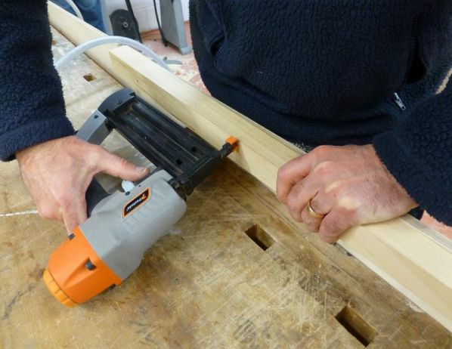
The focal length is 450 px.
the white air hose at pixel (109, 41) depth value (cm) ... 68.6
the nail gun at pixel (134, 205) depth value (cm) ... 43.7
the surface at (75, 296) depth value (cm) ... 42.3
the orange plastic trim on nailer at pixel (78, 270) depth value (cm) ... 41.5
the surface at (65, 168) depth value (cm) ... 47.8
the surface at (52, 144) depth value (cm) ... 49.1
